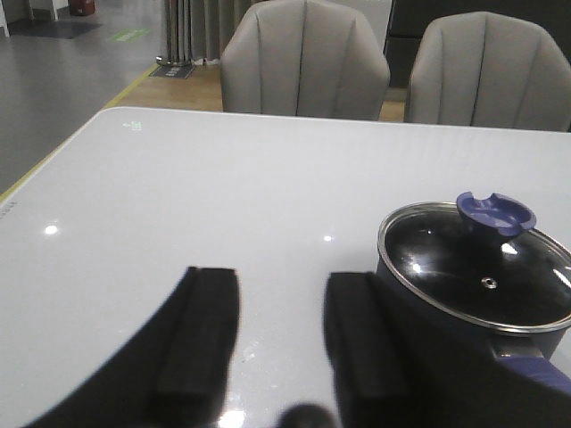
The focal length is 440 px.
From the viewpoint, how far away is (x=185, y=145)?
73.8 centimetres

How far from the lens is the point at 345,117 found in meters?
1.30

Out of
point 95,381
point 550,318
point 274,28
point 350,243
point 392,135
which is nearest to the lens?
point 95,381

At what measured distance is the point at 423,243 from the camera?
0.39 m

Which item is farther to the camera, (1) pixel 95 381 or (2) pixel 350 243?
(2) pixel 350 243

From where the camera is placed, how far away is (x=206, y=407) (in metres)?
0.08

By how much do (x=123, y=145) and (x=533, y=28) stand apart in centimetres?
115.8

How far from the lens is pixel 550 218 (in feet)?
2.01

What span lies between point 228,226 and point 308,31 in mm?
907

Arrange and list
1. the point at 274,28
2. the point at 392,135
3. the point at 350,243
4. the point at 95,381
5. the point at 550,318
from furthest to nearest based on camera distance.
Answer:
1. the point at 274,28
2. the point at 392,135
3. the point at 350,243
4. the point at 550,318
5. the point at 95,381

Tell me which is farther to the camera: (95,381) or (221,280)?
(221,280)

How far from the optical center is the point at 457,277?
1.138ft

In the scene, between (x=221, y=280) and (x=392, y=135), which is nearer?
(x=221, y=280)

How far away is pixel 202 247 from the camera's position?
509 mm

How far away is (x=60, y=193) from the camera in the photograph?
1.922 ft

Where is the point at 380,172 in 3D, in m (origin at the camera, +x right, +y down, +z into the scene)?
(0.152, -0.035, 0.703)

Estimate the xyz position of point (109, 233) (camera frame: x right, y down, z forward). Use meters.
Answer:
(-0.209, 0.046, 0.520)

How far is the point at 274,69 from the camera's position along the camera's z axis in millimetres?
1286

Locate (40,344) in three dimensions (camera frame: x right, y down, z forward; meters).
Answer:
(-0.212, 0.130, 0.380)

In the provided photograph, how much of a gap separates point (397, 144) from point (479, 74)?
66.1 centimetres

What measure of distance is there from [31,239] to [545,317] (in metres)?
0.51

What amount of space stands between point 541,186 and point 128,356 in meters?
0.75

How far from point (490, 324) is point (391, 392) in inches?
10.71
